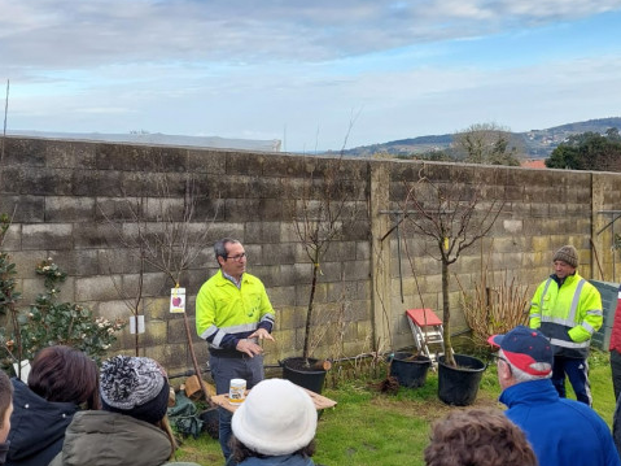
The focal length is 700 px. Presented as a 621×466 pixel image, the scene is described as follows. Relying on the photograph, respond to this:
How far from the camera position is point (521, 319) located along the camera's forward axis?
848 cm

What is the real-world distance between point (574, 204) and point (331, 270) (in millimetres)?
4352

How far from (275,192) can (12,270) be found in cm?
255

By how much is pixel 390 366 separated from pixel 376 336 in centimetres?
54

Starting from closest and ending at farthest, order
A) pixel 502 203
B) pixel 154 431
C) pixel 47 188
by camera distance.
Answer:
pixel 154 431 → pixel 47 188 → pixel 502 203

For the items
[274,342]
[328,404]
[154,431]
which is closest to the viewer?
[154,431]

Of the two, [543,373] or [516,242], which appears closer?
[543,373]

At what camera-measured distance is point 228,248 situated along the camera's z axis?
213 inches

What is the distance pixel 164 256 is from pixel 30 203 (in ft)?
3.89

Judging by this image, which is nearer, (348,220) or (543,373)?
(543,373)

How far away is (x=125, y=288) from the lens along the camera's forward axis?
241 inches

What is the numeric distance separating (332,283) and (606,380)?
340 centimetres

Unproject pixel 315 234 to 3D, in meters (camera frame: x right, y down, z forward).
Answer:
(0.06, 0.02, 7.19)

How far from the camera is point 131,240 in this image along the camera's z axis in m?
6.12

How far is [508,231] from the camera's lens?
897cm

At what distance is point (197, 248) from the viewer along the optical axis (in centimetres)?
646

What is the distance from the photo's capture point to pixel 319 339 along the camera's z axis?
7413 mm

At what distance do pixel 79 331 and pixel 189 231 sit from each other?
4.33 feet

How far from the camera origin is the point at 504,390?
8.90 feet

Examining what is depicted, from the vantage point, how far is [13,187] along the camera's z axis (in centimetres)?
558

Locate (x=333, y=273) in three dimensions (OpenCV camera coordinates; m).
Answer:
(0.26, 0.44, 7.52)

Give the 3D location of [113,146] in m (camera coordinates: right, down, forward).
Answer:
(-1.66, -0.73, 5.98)

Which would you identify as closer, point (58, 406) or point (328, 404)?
point (58, 406)
